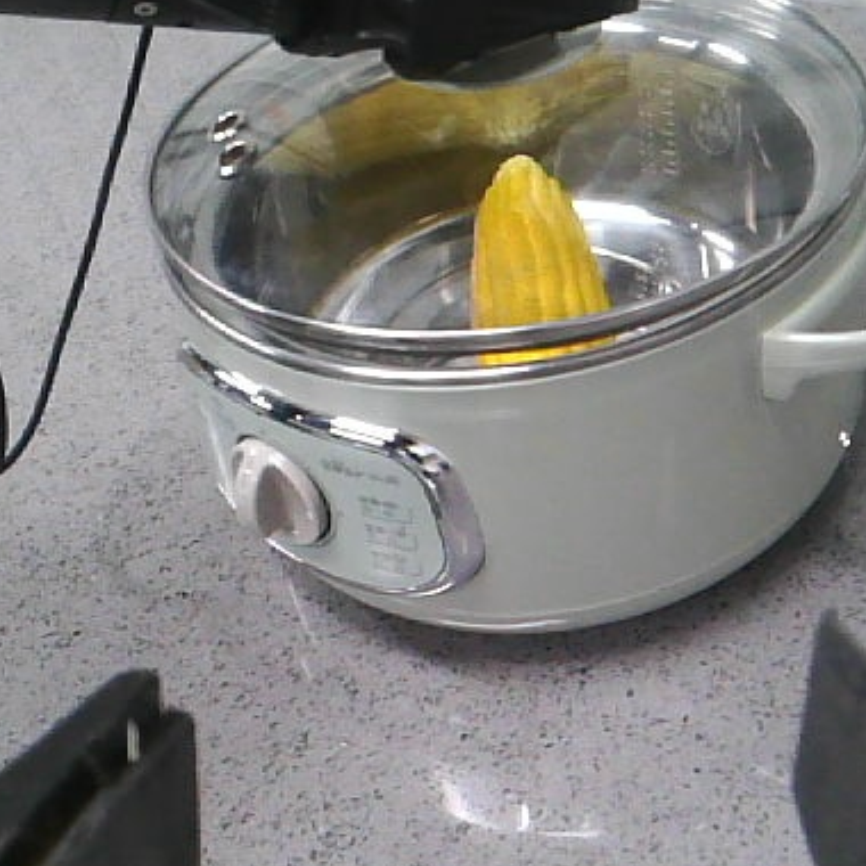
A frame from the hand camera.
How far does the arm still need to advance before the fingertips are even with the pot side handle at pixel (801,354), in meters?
0.201 meters forward.
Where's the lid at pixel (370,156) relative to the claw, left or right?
Left, judging by the image.
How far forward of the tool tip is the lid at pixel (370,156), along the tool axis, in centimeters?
Roughly 37.4 centimeters.
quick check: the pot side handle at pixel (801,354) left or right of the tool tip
Easy: right.
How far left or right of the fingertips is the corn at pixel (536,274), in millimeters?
My estimate is 20 millimeters to the right.
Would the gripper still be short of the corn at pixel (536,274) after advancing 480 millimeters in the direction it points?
no
